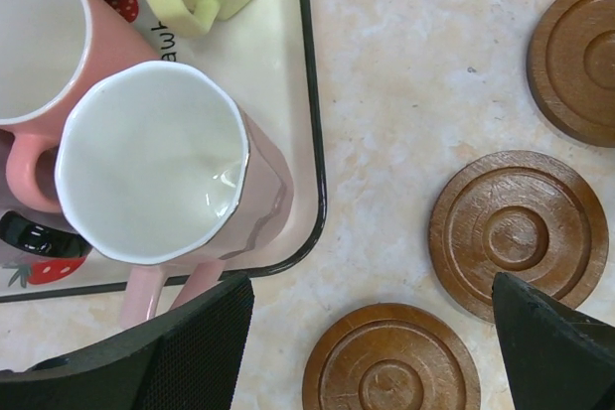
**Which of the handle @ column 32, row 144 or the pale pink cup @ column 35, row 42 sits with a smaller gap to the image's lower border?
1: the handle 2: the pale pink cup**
1: the handle

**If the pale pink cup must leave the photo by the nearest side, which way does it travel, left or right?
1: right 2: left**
2: left

